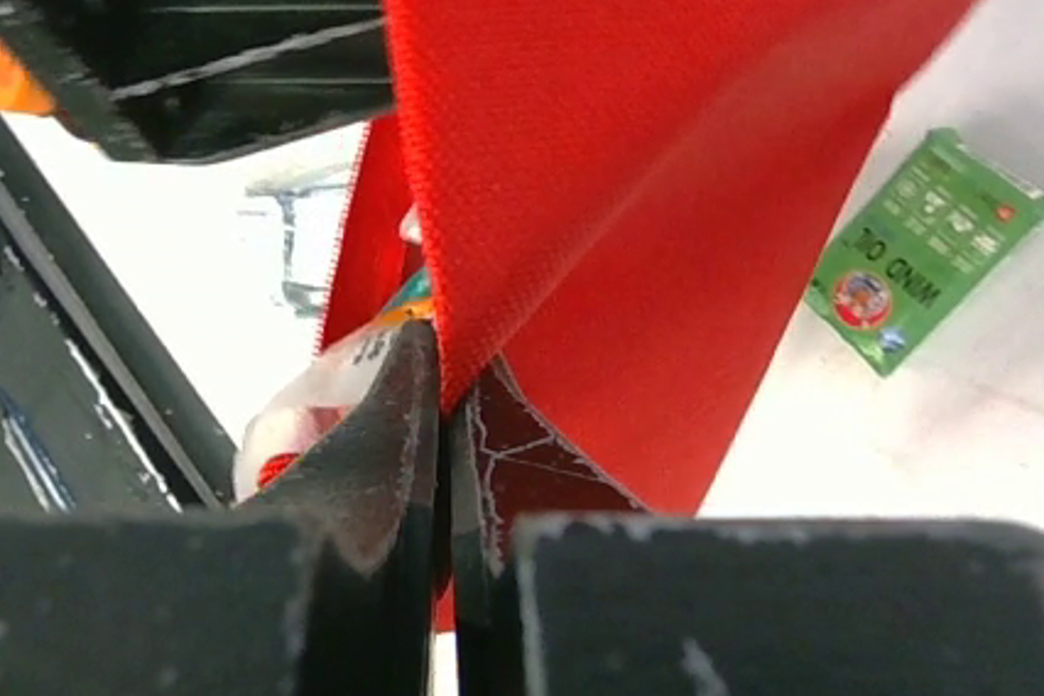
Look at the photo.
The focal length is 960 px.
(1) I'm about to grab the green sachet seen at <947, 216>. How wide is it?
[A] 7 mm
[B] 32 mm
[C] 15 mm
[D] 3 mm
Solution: B
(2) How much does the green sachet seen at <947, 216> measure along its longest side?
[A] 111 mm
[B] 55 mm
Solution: B
